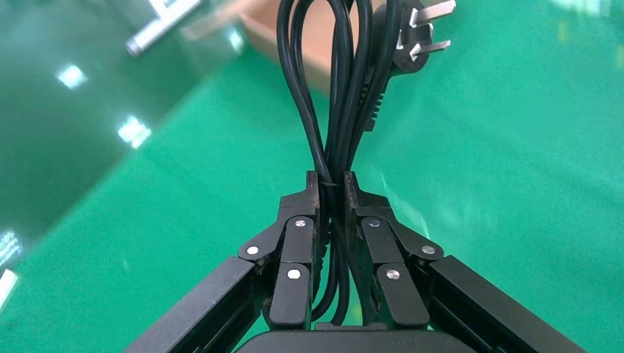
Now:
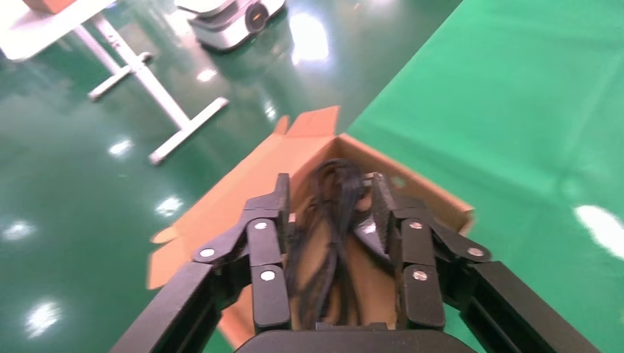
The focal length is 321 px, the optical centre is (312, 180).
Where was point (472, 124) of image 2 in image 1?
out of view
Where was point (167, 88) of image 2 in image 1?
out of view
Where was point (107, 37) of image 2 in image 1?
out of view
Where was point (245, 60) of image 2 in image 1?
out of view
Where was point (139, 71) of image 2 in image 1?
out of view
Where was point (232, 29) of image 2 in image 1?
out of view
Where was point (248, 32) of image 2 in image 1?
out of view
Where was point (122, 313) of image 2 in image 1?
hidden
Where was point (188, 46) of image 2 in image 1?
out of view
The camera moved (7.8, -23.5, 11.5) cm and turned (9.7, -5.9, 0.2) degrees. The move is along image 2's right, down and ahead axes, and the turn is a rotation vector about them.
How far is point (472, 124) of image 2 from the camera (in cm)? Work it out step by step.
Match in image 1: out of view, so can't triangulate
Depth by eye ≈ 41.6 cm
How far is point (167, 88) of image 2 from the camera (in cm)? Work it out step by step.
Match in image 1: out of view, so can't triangulate
Depth by eye ≈ 205.2 cm
